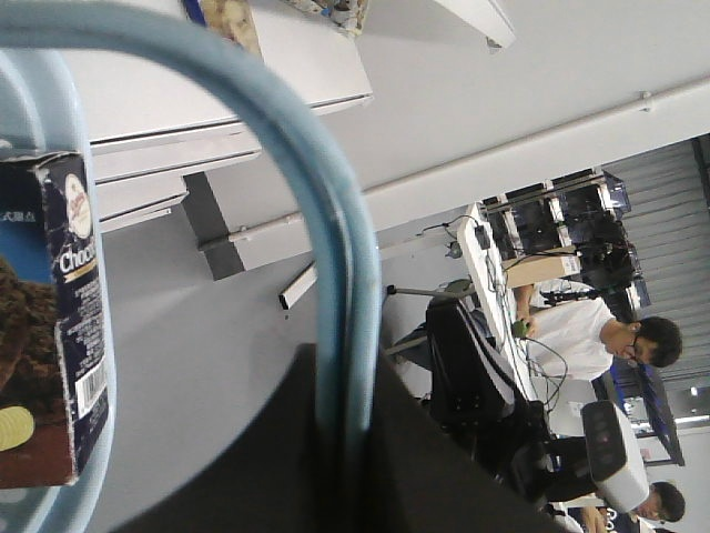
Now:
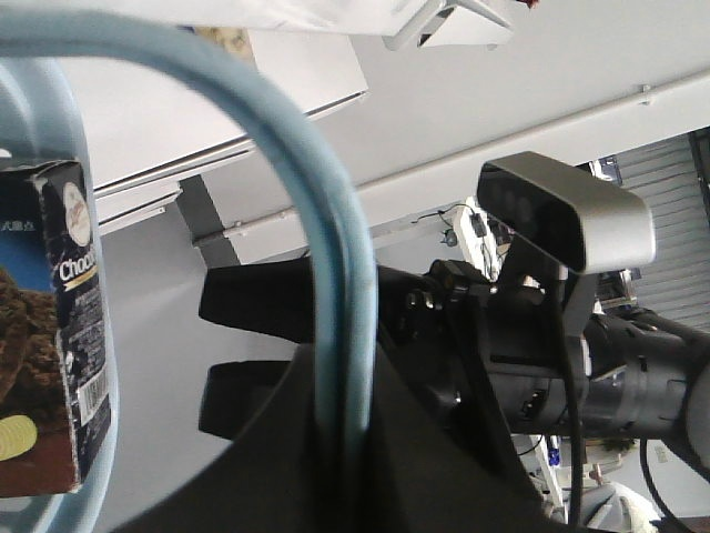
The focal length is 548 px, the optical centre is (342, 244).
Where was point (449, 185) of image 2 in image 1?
[453, 191]
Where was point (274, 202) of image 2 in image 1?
[280, 207]
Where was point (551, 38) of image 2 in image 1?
[553, 44]
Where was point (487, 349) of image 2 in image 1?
moved
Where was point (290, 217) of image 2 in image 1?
[295, 221]
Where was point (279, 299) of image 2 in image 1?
moved
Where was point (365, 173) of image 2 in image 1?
[369, 178]
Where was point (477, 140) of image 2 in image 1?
[480, 145]
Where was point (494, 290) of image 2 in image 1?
moved
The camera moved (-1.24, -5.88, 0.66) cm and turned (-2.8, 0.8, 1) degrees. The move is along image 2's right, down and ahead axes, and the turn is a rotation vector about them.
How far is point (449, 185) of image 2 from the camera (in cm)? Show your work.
Same point in image 1: (453, 191)
Lens distortion: small
Corrected for the turn = (453, 191) rotated by (2.8, -0.8, -1) degrees = (445, 162)
Shift in y = 162 − 185 = -23 px
Pixels from centre = 162 − 244 = -82 px
Depth = (focal length × move down − pixels from centre × move ahead) ÷ shift = (548 × (-5.88) − (-82) × 0.66) ÷ (-23) = (-3222.24 − (-54.12)) ÷ (-23) = -3168.12 ÷ (-23) = 137.7 cm
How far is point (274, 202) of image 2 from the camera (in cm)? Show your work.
Same point in image 1: (280, 207)
Lens distortion: small
Corrected for the turn = (280, 207) rotated by (2.8, -0.8, -1) degrees = (271, 181)
Shift in y = 181 − 202 = -21 px
Pixels from centre = 181 − 244 = -63 px
Depth = (focal length × move down − pixels from centre × move ahead) ÷ shift = (548 × (-5.88) − (-63) × 0.66) ÷ (-21) = (-3222.24 − (-41.58)) ÷ (-21) = -3180.66 ÷ (-21) = 151.5 cm
